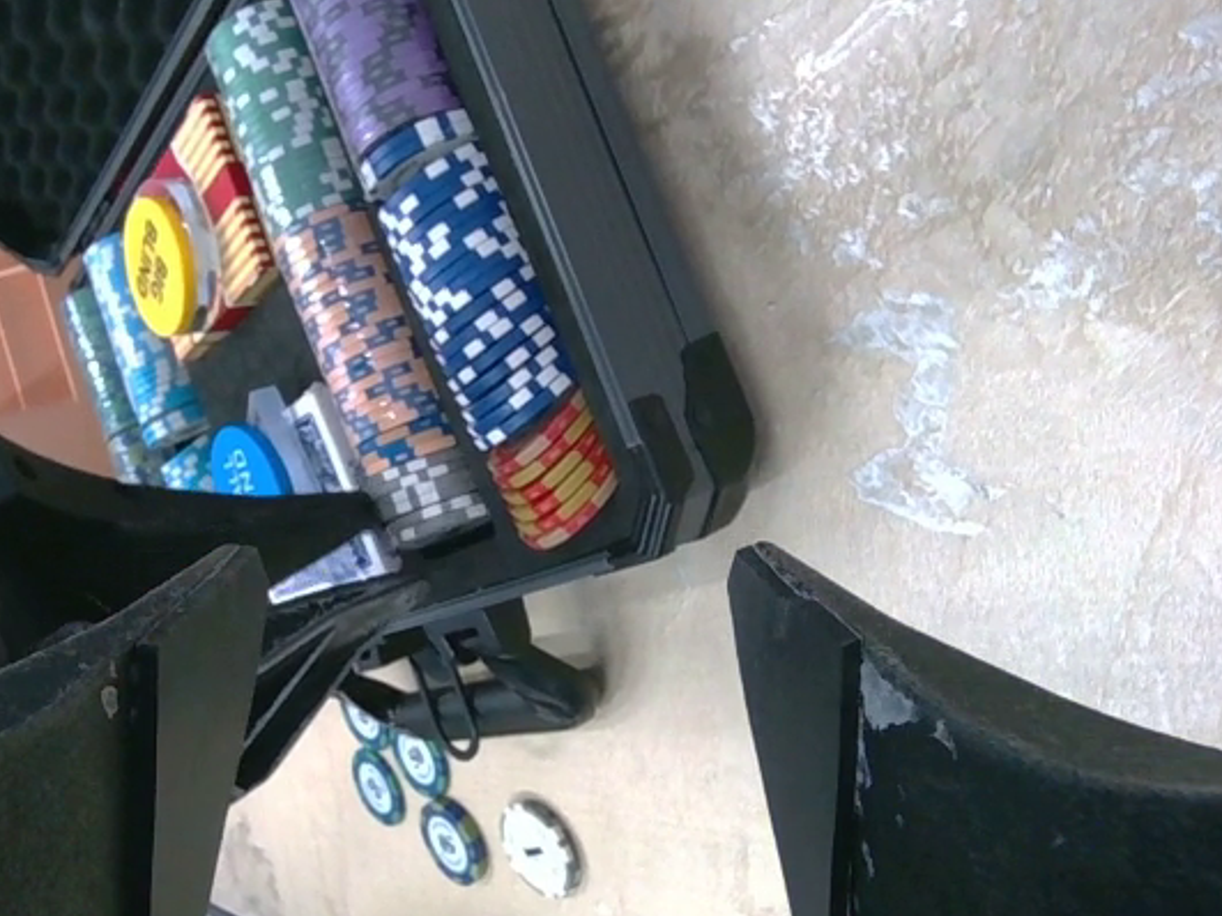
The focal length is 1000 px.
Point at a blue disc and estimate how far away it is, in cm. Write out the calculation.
Position in the image: (376, 783)
Endpoints: (359, 751), (395, 823)
Apparent span = sqrt((395 - 359)**2 + (823 - 751)**2) = 80 px
Physical span ~ 3.9 cm
Depth = focal length * physical span / apparent span = 1000 * 3.9 / 80 = 48.8 cm
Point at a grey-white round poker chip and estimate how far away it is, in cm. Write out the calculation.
Position in the image: (539, 843)
Endpoints: (505, 812), (579, 887)
Apparent span = sqrt((579 - 505)**2 + (887 - 812)**2) = 105 px
Physical span ~ 4.1 cm
Depth = focal length * physical span / apparent span = 1000 * 4.1 / 105 = 39.0 cm
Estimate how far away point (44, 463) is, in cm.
23.4
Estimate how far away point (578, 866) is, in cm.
38.7
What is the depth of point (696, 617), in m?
0.31
